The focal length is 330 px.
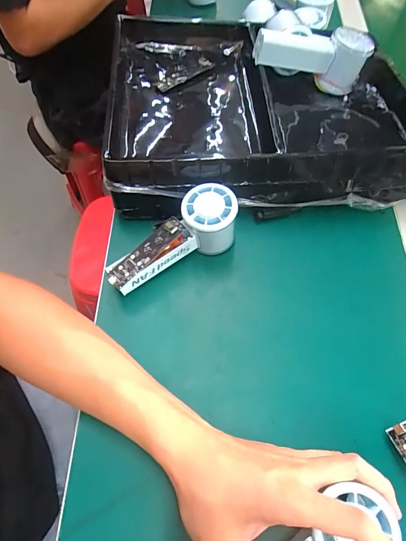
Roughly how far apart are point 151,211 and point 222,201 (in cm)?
9.5

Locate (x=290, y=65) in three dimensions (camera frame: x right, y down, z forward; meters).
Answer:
(0.114, -0.267, 0.455)

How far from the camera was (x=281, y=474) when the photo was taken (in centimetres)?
22.4

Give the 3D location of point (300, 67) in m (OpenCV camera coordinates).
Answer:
(0.131, -0.269, 0.463)

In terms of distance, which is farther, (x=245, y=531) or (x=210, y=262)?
(x=210, y=262)

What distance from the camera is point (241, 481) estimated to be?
22.0cm

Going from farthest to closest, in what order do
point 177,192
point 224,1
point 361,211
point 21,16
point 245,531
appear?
1. point 224,1
2. point 21,16
3. point 361,211
4. point 177,192
5. point 245,531

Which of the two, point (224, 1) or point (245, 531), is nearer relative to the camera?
point (245, 531)

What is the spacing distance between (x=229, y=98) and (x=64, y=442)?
51.9 centimetres

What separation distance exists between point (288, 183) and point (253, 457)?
27.7cm

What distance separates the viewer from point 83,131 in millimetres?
831

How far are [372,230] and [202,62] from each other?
0.326 metres

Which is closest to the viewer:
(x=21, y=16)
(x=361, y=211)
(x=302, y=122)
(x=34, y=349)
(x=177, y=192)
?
(x=34, y=349)

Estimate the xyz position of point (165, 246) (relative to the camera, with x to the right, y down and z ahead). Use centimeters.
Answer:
(-3.8, -2.4, 34.0)

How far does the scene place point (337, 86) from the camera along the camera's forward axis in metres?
0.473

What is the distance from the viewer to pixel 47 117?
85.3 centimetres

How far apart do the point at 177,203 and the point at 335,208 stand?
0.192m

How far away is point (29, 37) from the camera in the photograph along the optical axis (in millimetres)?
661

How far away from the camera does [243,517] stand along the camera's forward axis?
21.1 centimetres

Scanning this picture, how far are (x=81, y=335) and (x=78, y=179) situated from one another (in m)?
0.804

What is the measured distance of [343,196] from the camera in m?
0.403

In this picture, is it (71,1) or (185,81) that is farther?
(71,1)

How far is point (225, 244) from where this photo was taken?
386 millimetres
